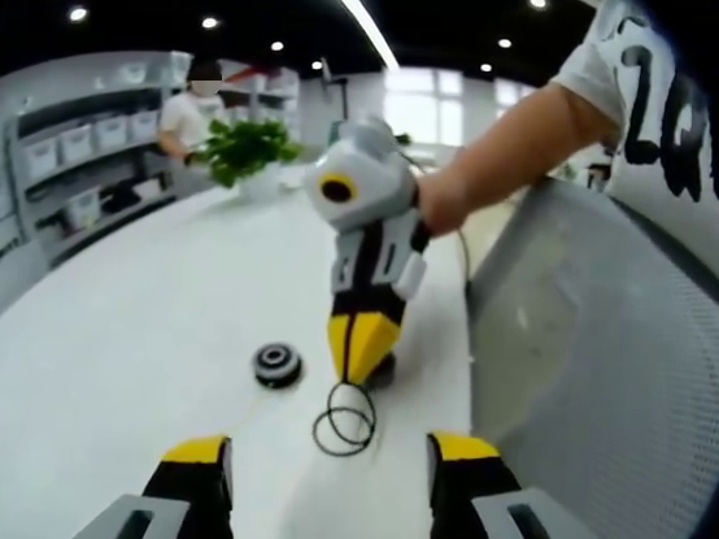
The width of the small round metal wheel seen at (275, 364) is 1.6 in.
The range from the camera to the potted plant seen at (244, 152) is 28.0 in.
